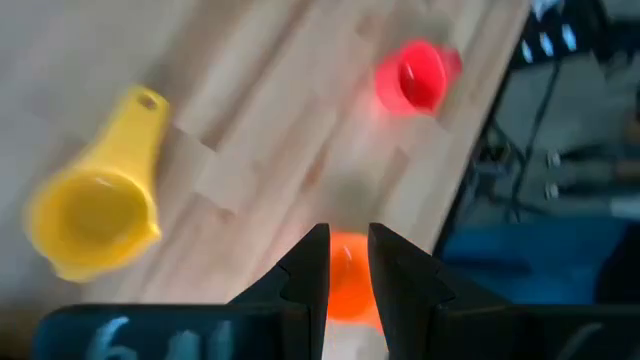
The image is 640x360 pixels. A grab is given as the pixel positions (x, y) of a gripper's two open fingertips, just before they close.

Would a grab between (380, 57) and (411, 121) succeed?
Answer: Yes

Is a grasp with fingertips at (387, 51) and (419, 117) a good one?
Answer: Yes

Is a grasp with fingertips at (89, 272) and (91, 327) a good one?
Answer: No

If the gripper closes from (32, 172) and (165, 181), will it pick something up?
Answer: Yes

